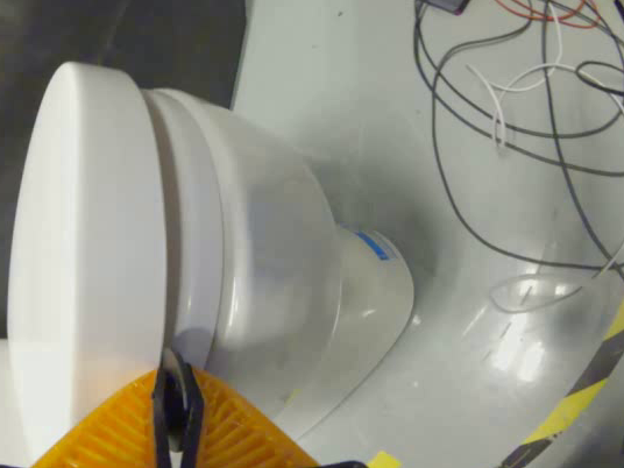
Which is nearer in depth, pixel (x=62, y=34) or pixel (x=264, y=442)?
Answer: Pixel (x=264, y=442)
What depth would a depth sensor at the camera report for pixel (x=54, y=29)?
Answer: About 0.444m
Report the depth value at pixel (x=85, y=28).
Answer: About 0.486m
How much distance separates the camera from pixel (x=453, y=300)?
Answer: About 0.452m
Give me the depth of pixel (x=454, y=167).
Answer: About 0.469m
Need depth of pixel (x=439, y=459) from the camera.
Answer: About 0.404m
